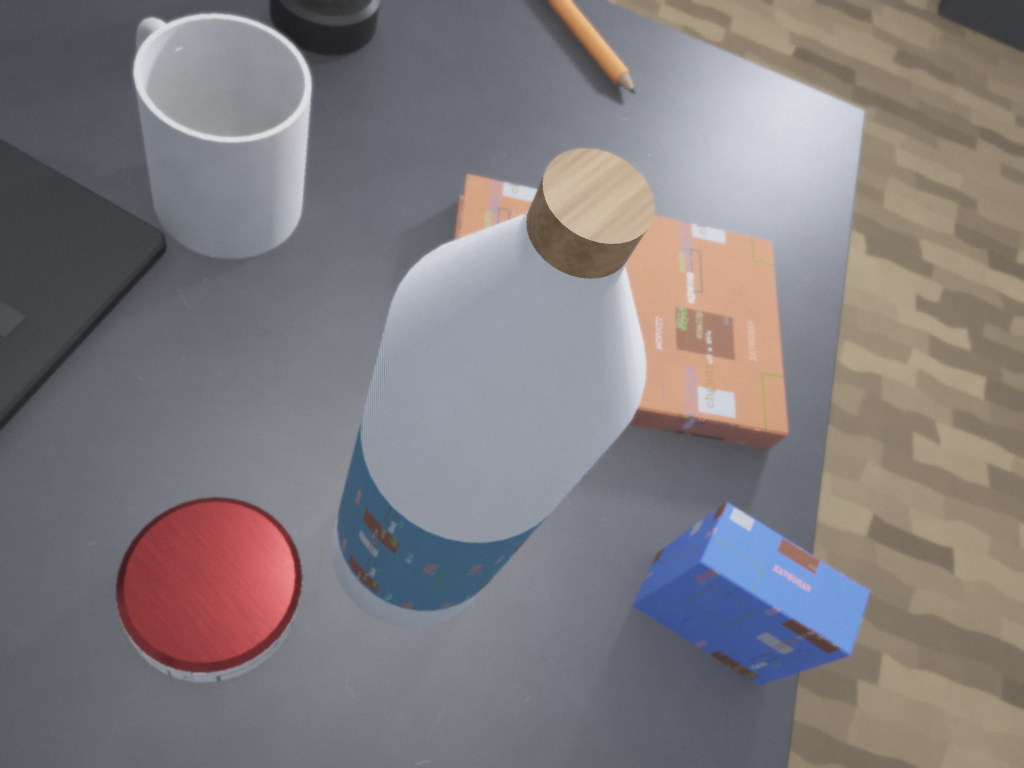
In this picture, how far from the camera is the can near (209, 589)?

42.8 centimetres

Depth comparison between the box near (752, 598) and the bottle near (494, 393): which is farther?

the box

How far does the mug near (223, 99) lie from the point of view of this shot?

54.8 centimetres

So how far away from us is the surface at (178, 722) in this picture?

43.1 centimetres

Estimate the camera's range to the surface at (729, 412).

56.2 centimetres

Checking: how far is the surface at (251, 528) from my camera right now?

44.6 centimetres

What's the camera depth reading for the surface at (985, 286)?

159.2 centimetres

